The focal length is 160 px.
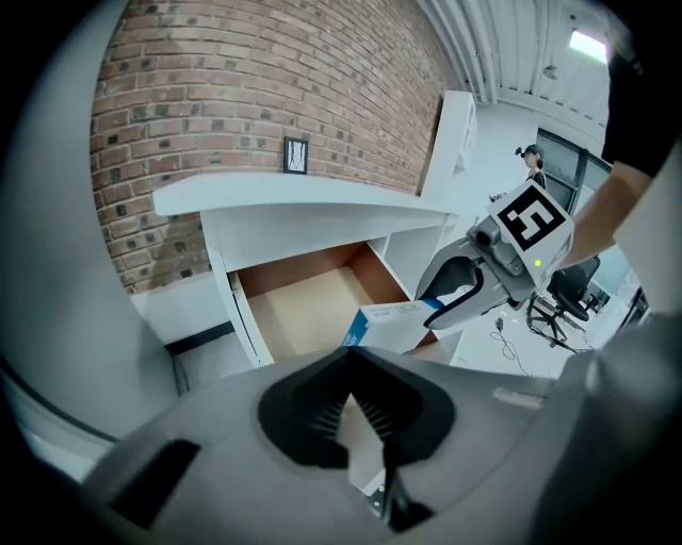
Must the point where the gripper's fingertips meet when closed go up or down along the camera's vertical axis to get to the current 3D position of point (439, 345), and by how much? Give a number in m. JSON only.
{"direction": "down", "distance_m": 0.100}

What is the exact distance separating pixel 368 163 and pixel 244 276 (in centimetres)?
100.7

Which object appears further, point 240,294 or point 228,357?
point 228,357

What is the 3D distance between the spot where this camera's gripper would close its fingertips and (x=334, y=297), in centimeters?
26.3

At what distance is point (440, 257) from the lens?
0.20m

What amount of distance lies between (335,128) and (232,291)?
0.86m

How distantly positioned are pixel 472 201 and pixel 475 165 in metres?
0.55

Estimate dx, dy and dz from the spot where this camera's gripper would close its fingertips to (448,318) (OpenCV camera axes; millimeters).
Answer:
(110, 4, 56)

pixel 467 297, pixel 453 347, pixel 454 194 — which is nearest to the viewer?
pixel 467 297

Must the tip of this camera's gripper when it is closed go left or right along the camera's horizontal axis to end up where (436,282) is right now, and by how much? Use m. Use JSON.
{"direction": "right", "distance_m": 0.113}

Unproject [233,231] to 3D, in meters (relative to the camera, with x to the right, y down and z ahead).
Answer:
(-0.109, -0.037, 0.136)

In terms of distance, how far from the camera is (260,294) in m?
0.29

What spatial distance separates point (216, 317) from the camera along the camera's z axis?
2.100 feet

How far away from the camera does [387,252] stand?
0.94 metres

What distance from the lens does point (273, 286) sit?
11.83 inches

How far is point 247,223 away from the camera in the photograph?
14.2 centimetres

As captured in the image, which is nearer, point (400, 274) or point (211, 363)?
point (211, 363)

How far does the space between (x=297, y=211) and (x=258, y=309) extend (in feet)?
0.68

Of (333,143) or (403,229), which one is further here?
(333,143)

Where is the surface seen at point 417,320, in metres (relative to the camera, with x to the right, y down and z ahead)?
(0.079, 0.058, 0.168)

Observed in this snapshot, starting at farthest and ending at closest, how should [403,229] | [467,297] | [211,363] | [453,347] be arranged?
1. [211,363]
2. [403,229]
3. [453,347]
4. [467,297]

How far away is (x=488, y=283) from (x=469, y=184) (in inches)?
106.33

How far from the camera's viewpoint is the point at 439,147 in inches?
47.15

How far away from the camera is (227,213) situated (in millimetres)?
123

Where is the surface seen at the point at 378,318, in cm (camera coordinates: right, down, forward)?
(2.8, 4.3, 13.5)

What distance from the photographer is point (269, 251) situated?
0.576 feet

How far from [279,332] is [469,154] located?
8.170 feet
